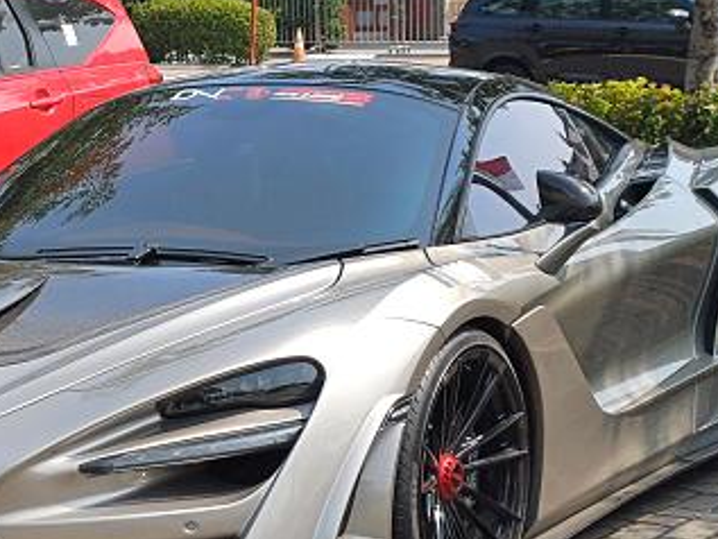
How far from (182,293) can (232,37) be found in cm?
2994

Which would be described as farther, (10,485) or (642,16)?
(642,16)

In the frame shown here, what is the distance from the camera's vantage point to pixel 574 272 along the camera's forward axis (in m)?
5.24

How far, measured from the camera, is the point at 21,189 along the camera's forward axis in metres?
5.52

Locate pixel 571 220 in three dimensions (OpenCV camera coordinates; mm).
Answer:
(593, -136, 5305)

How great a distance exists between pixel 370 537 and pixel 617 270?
160 centimetres

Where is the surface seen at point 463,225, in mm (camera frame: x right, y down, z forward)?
(277, -118, 5046)

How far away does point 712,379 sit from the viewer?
5.93 metres

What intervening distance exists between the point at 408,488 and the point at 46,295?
1043 millimetres

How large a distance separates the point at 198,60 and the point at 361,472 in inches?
1223

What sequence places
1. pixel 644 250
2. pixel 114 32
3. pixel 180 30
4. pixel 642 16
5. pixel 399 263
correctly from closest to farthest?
pixel 399 263
pixel 644 250
pixel 114 32
pixel 642 16
pixel 180 30

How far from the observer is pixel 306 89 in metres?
5.49

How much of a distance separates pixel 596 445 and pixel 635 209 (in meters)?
0.92

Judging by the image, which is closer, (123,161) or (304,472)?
(304,472)

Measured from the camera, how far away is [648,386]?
217 inches

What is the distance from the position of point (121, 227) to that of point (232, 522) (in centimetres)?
130

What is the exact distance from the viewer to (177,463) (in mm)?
4020

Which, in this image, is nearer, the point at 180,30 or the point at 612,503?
the point at 612,503

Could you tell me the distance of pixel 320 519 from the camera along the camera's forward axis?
4069mm

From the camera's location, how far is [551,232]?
17.4ft

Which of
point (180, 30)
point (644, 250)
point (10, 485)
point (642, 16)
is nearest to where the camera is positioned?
point (10, 485)

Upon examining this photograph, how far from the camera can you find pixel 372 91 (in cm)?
545

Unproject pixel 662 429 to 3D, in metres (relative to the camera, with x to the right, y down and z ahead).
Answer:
(0.89, 0.47, 5.58)
